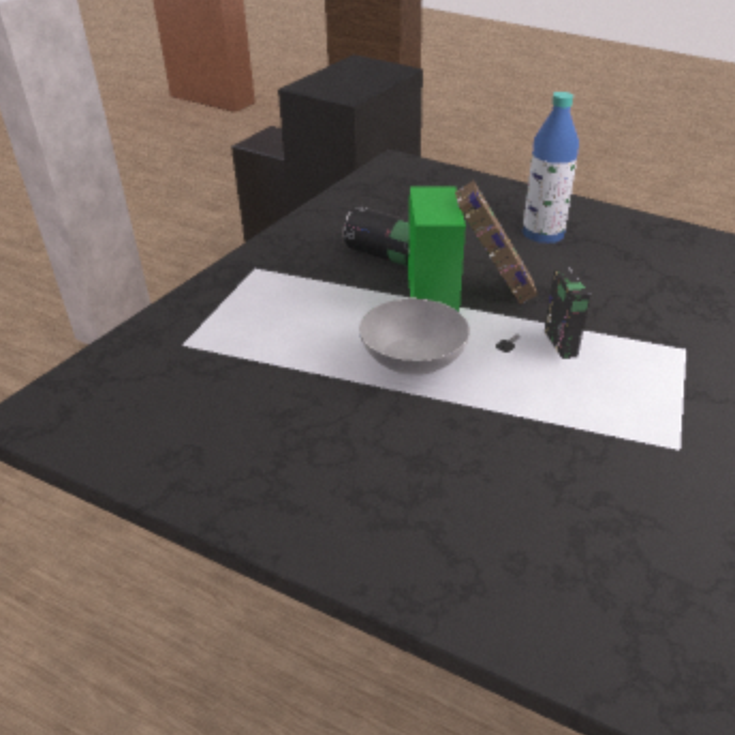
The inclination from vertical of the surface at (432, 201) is 90°.
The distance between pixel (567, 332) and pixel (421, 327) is 0.193 meters.
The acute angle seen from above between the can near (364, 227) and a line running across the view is 33°.
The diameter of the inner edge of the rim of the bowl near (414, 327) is 0.137 meters.
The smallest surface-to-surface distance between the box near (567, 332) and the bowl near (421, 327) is 0.121 meters.
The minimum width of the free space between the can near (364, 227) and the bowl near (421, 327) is 0.142 meters.
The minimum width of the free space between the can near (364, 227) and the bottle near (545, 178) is 0.179 meters.
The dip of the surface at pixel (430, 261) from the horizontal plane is 90°.
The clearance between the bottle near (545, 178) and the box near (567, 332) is 0.255 meters.
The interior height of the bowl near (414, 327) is 0.043 meters.
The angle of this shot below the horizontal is 37°.
